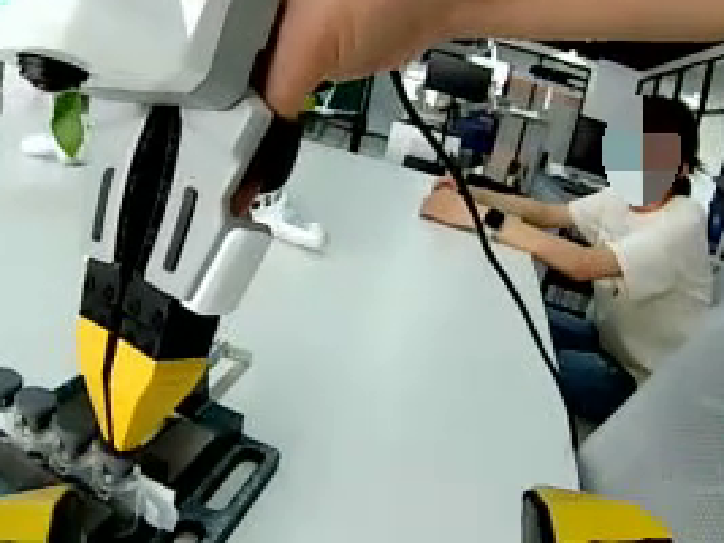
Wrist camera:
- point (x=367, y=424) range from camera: 0.39 meters
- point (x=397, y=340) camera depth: 0.54 meters
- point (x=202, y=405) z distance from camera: 0.31 meters
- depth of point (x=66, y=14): 0.11 meters
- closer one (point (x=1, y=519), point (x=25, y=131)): Point (x=1, y=519)
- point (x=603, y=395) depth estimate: 1.17 meters
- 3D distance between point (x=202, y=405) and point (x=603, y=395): 1.08 meters
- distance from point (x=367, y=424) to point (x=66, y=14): 0.33 meters
